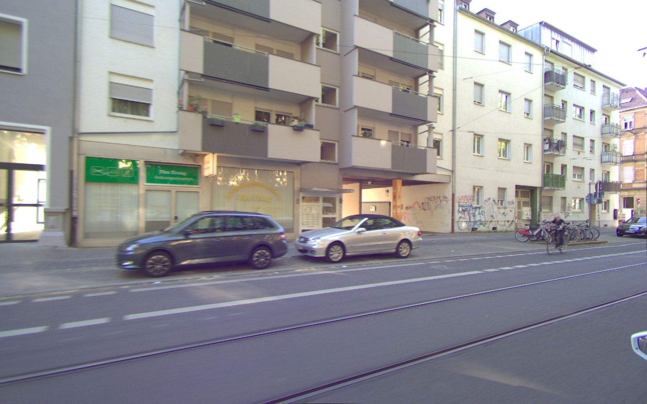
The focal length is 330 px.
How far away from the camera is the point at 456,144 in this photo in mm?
21730

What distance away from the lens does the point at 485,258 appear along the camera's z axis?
435 inches

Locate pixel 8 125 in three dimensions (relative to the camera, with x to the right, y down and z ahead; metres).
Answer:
(-10.23, -2.44, 10.69)

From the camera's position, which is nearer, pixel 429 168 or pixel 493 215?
pixel 429 168

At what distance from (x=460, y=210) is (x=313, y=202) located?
36.4 ft

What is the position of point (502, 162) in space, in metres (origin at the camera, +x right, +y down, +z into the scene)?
(13.01, -2.98, 24.42)

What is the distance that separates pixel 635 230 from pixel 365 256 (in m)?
22.4

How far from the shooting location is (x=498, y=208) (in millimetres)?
24174

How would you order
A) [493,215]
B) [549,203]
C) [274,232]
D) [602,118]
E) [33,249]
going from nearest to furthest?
[274,232]
[33,249]
[493,215]
[549,203]
[602,118]

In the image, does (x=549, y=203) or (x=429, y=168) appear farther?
(x=549, y=203)

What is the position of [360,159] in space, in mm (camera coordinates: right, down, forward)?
(1671, -2109, 16126)

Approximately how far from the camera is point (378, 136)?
18652mm

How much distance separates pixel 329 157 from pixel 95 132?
10259 millimetres

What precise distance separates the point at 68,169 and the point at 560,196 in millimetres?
34800

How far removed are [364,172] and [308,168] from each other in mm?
3454

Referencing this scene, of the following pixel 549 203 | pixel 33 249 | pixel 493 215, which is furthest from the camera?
pixel 549 203

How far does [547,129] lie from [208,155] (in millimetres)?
28496

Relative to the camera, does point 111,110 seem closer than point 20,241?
No

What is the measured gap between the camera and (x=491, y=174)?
78.0 ft

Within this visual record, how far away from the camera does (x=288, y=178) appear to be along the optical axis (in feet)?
52.4

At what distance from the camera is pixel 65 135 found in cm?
1139

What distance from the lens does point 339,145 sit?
1703 centimetres

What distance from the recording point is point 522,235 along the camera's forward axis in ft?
58.2
